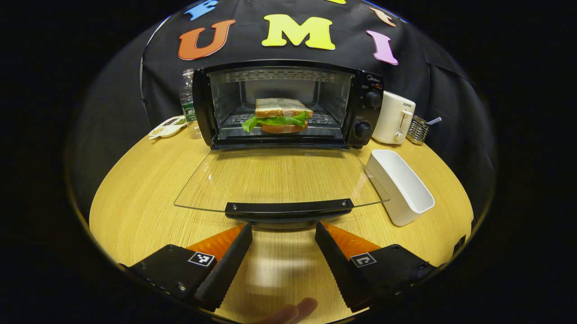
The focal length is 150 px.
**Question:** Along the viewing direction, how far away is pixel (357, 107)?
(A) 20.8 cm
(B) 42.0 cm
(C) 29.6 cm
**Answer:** (A) 20.8 cm

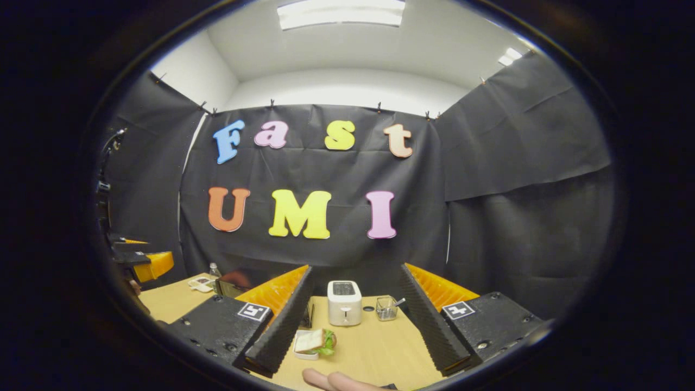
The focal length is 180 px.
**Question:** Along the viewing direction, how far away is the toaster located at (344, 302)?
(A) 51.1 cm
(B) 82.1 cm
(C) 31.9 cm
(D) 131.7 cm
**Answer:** (A) 51.1 cm

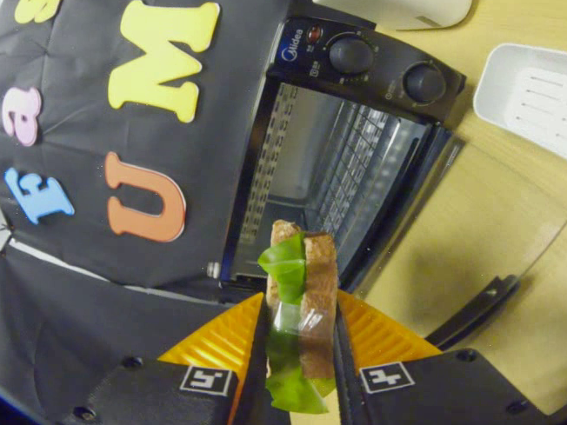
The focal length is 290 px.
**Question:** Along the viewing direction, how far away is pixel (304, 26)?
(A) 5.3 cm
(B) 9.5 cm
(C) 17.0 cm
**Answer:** (C) 17.0 cm

